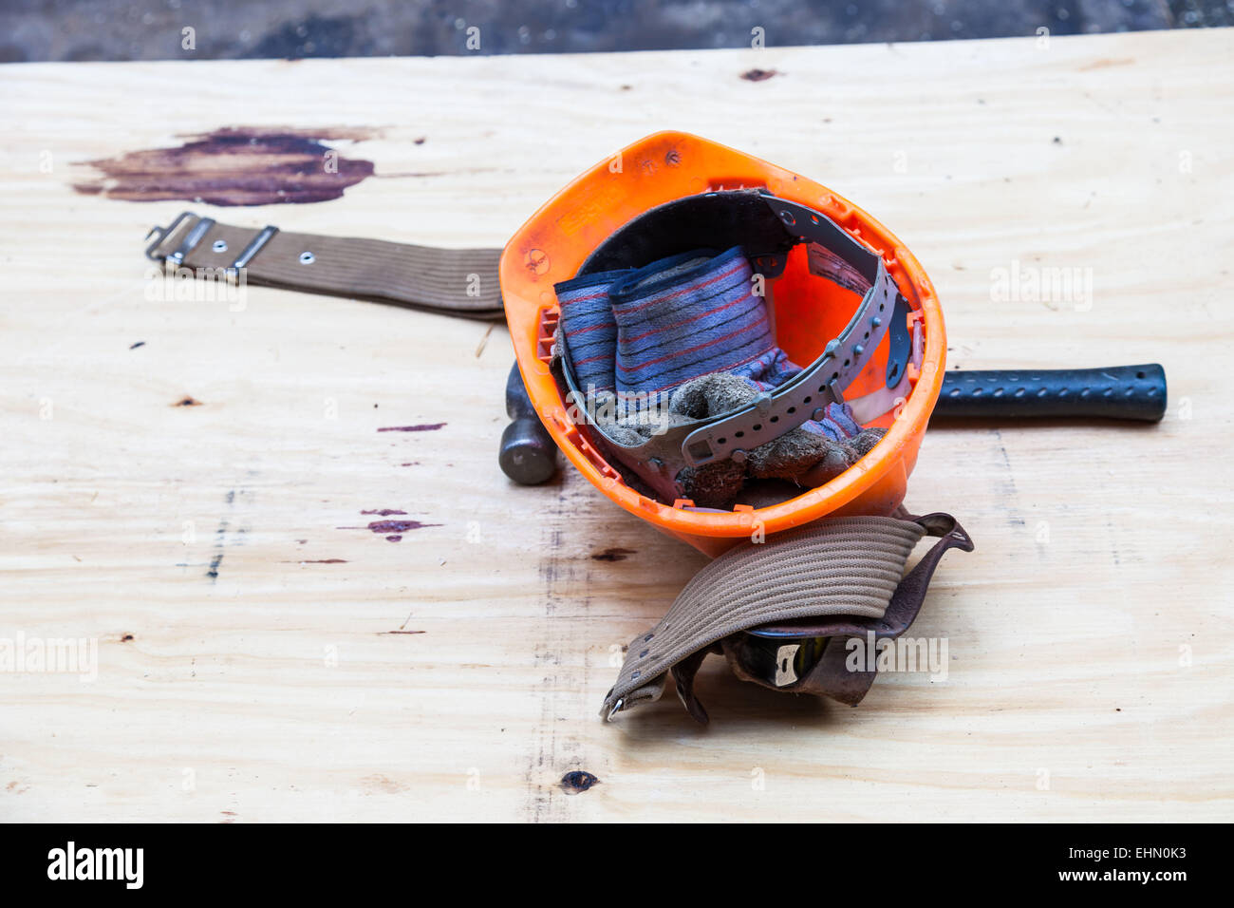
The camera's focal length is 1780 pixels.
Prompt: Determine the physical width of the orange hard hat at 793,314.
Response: 0.219 metres

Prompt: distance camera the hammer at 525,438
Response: 1.087 metres

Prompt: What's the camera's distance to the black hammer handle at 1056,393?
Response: 1.095 metres

